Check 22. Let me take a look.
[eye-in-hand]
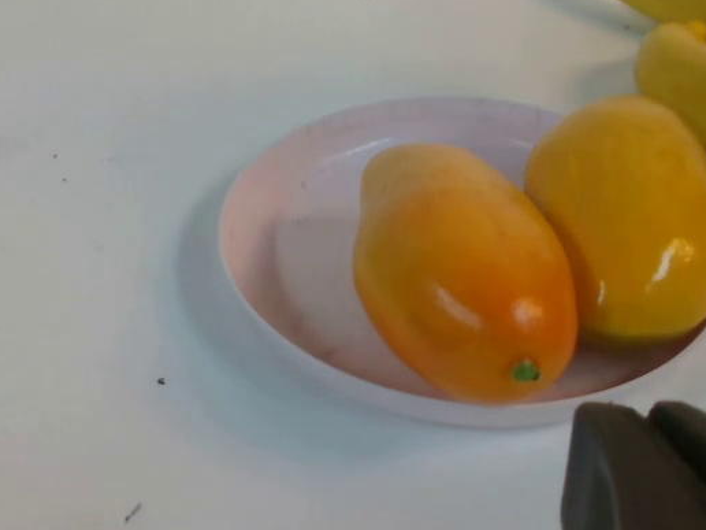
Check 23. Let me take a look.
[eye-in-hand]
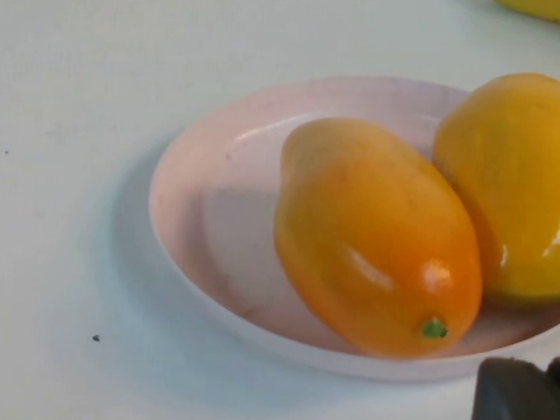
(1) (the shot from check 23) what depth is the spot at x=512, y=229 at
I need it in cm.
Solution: 26 cm, roughly.
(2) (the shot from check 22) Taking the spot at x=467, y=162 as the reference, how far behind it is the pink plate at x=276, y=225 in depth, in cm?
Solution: Around 6 cm deeper.
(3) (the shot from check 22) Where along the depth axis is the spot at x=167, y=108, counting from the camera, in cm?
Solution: The depth is 41 cm.
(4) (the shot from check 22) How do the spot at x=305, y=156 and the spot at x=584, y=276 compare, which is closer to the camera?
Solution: Going with the spot at x=584, y=276.
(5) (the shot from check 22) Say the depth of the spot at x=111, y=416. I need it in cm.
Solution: 26 cm, roughly.
